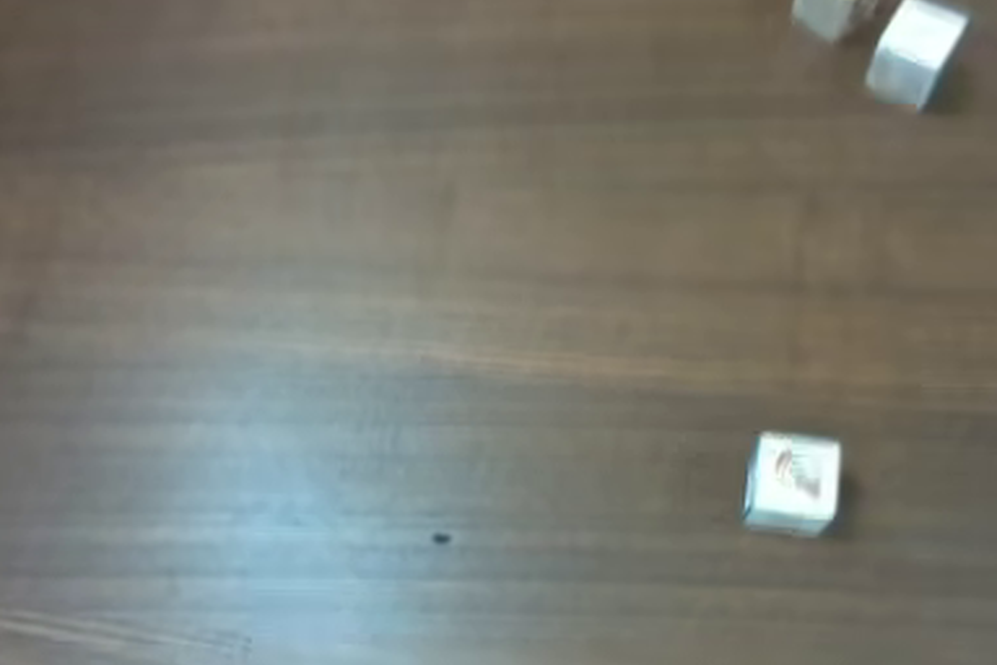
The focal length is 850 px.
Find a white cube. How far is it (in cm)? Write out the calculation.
Pixel: (795, 471)
Opposite edges: (787, 530), (800, 437)
Apparent size = √((800 - 787)² + (530 - 437)²) = 94 px
Physical size ≈ 3.6 cm
Distance from the camera = focal length · physical size / apparent size = 850 · 3.6 / 94 = 32.6 cm
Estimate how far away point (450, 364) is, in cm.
37.5
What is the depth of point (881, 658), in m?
0.324
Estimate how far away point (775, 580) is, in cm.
33.6
